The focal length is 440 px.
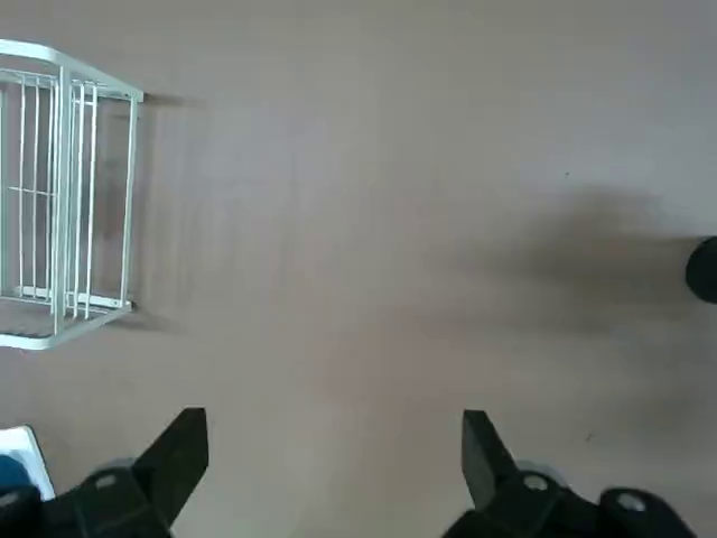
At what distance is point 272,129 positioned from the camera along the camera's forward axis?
1.980 feet

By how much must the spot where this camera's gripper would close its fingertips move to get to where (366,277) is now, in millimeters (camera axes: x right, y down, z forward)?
(18, -47, 475)

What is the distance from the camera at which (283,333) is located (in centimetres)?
64.9

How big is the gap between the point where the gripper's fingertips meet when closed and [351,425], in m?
0.543

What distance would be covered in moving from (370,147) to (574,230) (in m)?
0.310

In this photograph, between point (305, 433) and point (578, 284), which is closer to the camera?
point (578, 284)

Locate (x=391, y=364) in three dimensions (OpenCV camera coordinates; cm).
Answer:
(4.7, 13.4, 65.1)

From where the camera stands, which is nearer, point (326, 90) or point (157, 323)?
point (326, 90)

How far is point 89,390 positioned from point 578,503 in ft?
2.487

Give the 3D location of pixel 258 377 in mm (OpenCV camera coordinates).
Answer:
(-155, 155, 661)

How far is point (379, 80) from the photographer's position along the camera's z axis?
58.8 centimetres

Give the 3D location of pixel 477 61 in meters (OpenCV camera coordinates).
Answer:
(0.158, -0.287, 0.580)

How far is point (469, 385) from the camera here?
651 millimetres

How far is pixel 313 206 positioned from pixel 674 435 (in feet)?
2.103

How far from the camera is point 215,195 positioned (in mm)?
621

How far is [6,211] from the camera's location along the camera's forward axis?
628 millimetres

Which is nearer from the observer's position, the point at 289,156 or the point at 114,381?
the point at 289,156

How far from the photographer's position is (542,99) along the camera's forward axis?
0.585 meters

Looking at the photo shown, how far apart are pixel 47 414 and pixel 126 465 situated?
0.743m

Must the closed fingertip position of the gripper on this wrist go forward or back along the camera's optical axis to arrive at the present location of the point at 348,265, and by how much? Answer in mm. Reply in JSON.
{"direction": "forward", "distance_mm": 473}

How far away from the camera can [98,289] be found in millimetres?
648

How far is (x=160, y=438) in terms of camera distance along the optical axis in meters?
0.119

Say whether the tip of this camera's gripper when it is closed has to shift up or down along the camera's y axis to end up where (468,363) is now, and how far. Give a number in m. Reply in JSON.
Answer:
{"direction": "down", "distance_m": 0.081}

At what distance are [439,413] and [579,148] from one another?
0.429m

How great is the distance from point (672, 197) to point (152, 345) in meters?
0.783
